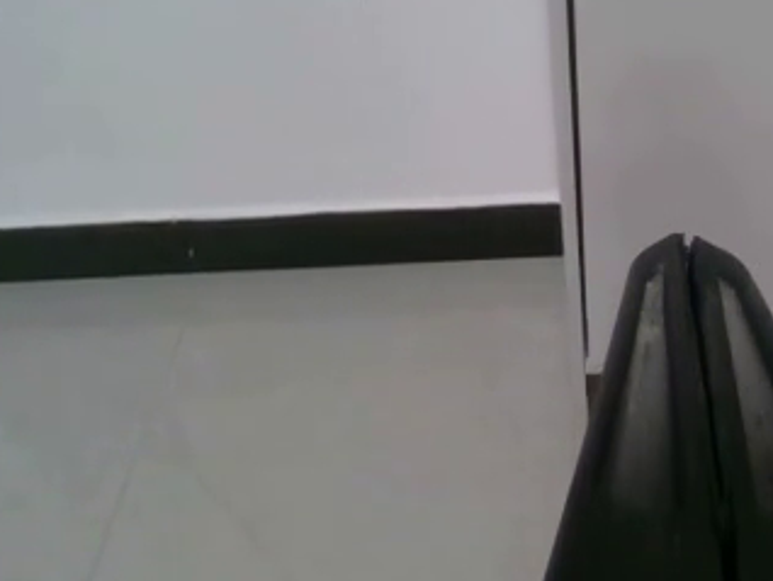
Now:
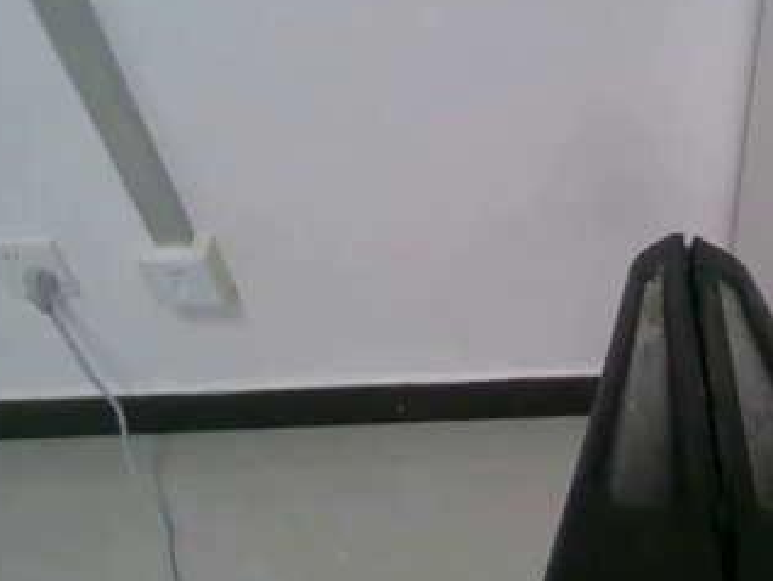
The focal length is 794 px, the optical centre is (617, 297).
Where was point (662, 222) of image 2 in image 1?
out of view
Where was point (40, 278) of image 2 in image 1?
out of view
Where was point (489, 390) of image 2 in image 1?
[282, 228]
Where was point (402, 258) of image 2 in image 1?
[125, 41]
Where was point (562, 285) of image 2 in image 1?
[340, 81]
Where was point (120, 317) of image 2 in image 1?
out of view
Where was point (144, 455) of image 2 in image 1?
out of view
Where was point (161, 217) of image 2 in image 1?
out of view
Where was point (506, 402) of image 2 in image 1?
[307, 245]
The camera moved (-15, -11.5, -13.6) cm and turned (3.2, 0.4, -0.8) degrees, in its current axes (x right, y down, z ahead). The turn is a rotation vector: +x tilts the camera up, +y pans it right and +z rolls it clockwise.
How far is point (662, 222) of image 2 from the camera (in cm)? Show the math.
Match in image 1: out of view, so can't triangulate
Depth ≈ 66.9 cm
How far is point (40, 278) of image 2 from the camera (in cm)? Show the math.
Match in image 1: out of view, so can't triangulate
Depth ≈ 65.0 cm
